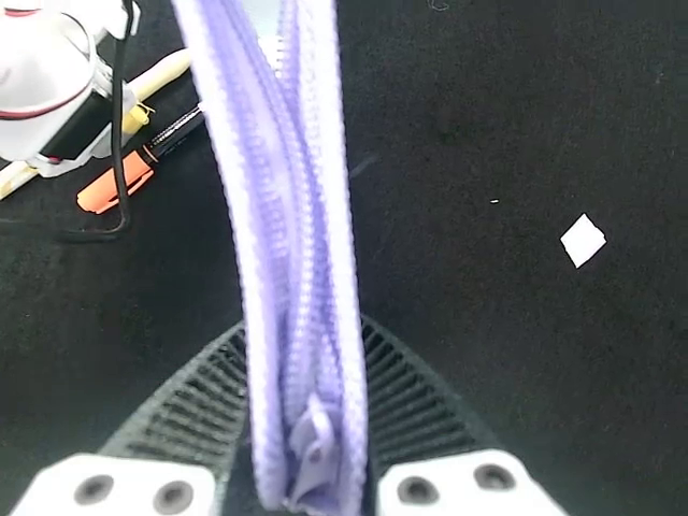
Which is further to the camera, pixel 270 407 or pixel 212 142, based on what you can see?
pixel 212 142

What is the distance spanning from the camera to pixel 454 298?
0.272 meters

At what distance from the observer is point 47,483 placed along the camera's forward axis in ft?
0.242

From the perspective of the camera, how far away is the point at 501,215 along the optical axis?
272mm

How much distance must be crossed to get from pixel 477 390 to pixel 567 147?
0.474 feet

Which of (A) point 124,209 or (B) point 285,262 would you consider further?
(A) point 124,209

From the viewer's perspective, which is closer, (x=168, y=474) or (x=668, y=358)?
(x=168, y=474)

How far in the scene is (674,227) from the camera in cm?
27.8

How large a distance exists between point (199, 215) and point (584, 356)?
0.747ft

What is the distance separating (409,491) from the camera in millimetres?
77

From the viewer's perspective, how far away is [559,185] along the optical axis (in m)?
0.273

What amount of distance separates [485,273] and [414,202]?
2.21 inches

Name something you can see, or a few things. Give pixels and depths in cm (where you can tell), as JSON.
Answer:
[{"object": "small white scrap", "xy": [583, 238], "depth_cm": 27.5}, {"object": "pouch", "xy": [285, 182]}]

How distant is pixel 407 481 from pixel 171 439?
4.1 cm

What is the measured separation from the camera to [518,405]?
0.903ft

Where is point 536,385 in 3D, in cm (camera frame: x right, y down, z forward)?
(11.2, 7.4, 27.6)

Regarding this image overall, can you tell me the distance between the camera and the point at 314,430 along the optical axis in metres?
0.101

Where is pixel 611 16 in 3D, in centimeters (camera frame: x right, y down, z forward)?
(15.2, -13.2, 27.2)
